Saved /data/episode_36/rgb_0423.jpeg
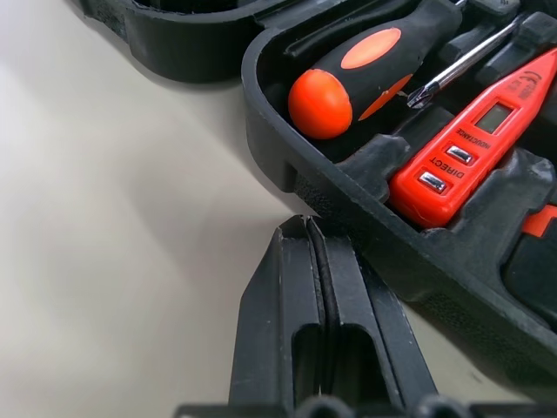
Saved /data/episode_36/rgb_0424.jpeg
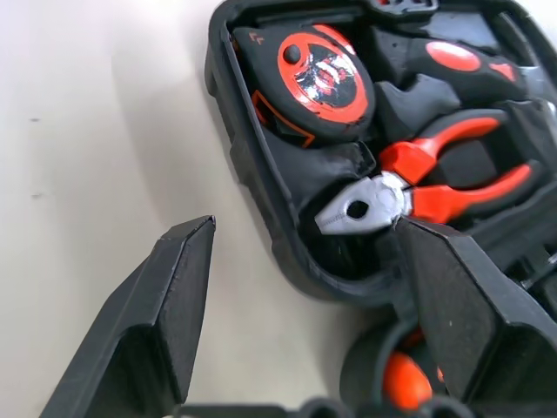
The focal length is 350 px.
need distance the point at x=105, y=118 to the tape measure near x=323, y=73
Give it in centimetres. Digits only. 9.8
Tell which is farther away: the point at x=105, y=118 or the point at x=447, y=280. point at x=105, y=118
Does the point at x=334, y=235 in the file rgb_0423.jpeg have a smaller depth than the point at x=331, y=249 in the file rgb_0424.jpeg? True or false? true
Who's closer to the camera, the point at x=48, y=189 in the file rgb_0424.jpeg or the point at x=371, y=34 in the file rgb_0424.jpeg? point at x=48, y=189 in the file rgb_0424.jpeg
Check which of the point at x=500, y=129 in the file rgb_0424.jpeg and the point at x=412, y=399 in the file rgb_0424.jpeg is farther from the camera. point at x=500, y=129 in the file rgb_0424.jpeg
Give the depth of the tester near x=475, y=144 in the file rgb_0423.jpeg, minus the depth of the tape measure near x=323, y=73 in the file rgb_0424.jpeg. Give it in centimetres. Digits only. -4.3
